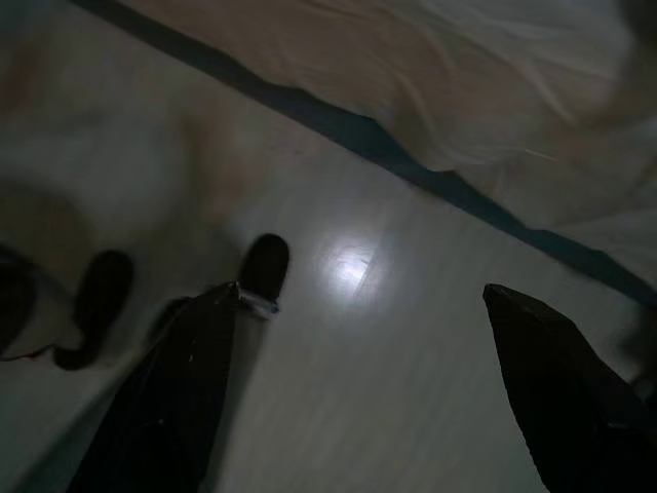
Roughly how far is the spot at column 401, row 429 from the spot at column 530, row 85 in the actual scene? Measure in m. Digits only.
0.580

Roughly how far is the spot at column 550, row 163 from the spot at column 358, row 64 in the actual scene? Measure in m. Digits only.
0.179

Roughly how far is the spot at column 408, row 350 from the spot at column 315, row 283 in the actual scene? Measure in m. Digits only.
0.185

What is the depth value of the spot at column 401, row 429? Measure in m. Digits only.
0.682

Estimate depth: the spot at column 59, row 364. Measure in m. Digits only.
0.598

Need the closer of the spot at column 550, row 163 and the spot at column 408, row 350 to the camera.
spot at column 550, row 163

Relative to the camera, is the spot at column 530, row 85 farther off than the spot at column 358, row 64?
No

